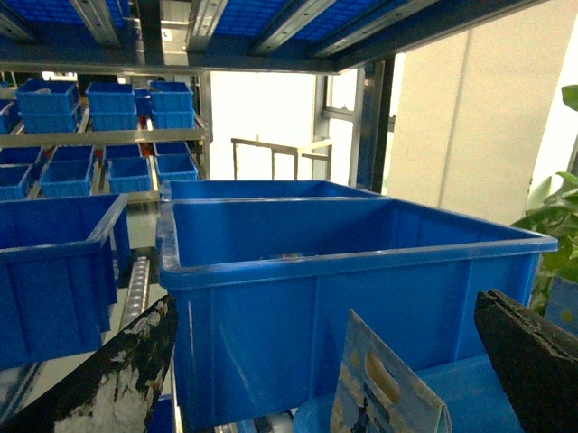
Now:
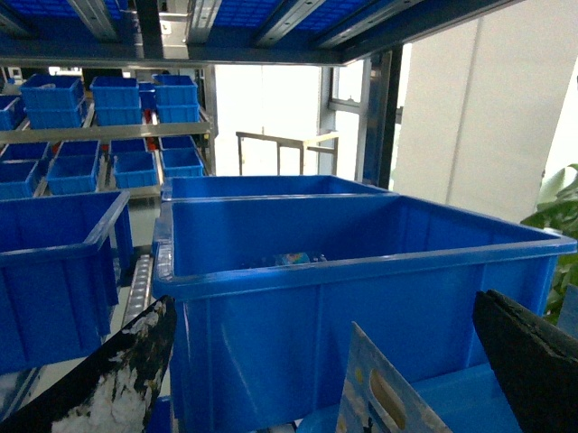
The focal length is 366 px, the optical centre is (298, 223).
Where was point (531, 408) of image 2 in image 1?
on the gripper
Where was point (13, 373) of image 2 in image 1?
[14, 368]
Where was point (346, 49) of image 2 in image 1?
[341, 58]
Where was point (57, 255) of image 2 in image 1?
[60, 252]
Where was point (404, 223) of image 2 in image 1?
[396, 225]
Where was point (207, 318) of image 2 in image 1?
[210, 307]
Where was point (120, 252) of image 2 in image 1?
[118, 253]
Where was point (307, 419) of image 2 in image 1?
[303, 406]
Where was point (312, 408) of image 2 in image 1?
[308, 396]
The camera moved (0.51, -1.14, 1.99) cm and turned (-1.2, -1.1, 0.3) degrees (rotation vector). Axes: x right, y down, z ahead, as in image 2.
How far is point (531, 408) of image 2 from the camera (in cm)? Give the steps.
In image 1: it moves with the camera, so can't triangulate
Depth ≈ 8.1 cm
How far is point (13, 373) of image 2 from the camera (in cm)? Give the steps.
In image 1: (14, 368)
Lens distortion: small
With the camera's turn undone = (14, 368) rotated by (1.2, 1.1, -0.3) degrees = (28, 359)
Shift in x = 28 − 13 = 15 px
Pixels from centre = 28 − 298 = -270 px
Depth = (focal length × move right − pixels from centre × move ahead) / shift = (366 × 0.51 − (-270) × 1.99) / 15 = (186.66 − (-537.3)) / 15 = 723.96 / 15 = 48.3 cm
